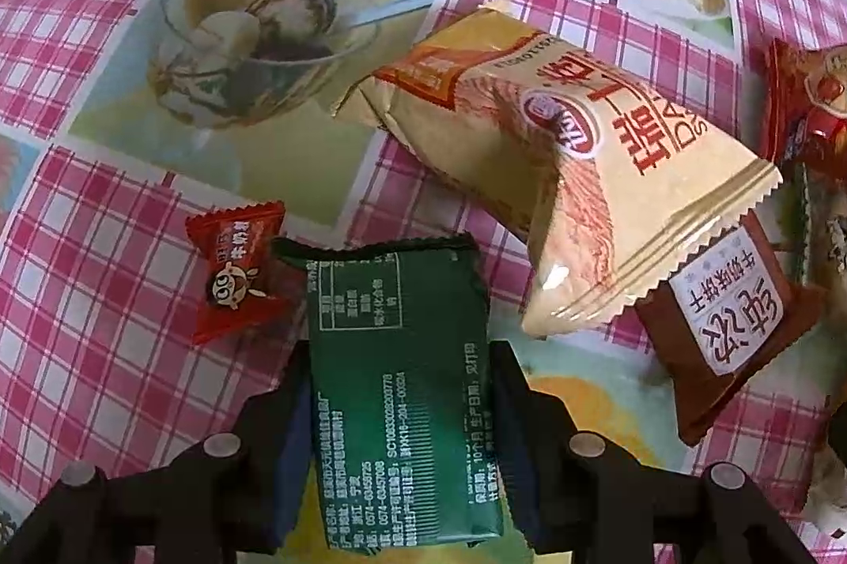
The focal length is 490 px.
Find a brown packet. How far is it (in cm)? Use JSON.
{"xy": [613, 182], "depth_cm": 8.1}
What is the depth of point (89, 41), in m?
0.163
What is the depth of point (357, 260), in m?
0.111
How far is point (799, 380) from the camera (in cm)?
12.1
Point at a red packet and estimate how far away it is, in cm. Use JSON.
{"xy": [235, 238], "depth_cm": 12.4}
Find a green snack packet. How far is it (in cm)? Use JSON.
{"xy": [398, 317], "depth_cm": 10.7}
